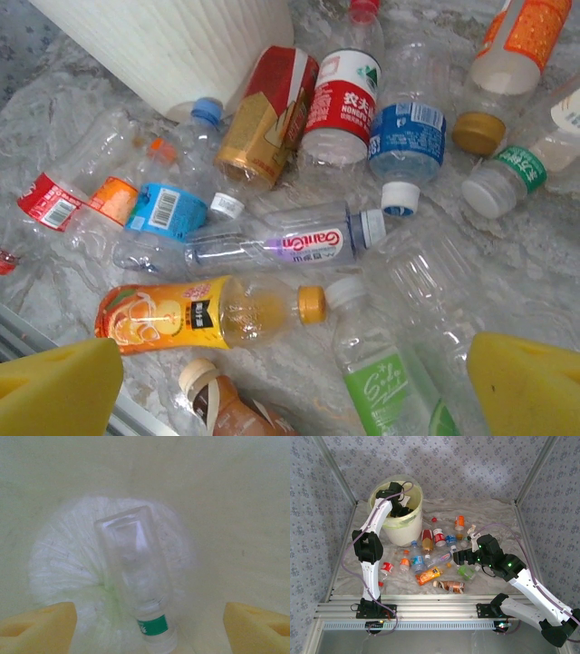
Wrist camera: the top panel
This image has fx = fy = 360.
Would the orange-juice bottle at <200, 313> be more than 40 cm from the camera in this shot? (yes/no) no
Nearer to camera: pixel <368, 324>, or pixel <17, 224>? Comparing pixel <368, 324> with pixel <17, 224>, the nearer to the camera is pixel <368, 324>.
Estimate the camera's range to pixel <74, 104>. In camera coordinates, pixel <74, 104> has a depth of 53.4 cm.
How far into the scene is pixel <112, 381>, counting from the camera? Pixel <112, 381> is at a depth of 9.1 cm.
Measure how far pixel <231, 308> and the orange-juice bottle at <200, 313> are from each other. The distance from pixel <231, 308> to the orange-juice bottle at <200, 313> is 2.7 cm.
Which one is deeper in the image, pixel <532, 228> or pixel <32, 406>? Comparing pixel <32, 406> with pixel <532, 228>, the object at greater depth is pixel <532, 228>.
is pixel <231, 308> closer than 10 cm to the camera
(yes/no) no
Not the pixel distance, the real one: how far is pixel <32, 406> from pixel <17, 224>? Going straight from pixel <32, 406> to pixel <17, 224> covers 52.1 cm.
